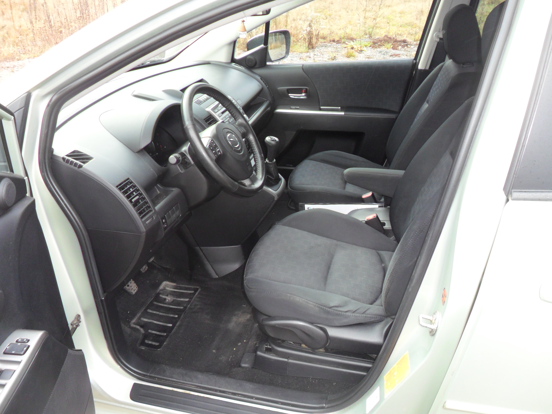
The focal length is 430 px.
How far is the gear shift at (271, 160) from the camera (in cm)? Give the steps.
Opposite edges: (271, 135), (272, 184)
Real span ≈ 19.3 cm
Apparent span = √((272 − 271)² + (184 − 135)²) = 49 px
Distance from the camera = focal length × real span / apparent span = 430 × 19.3 / 49 = 169.4 cm
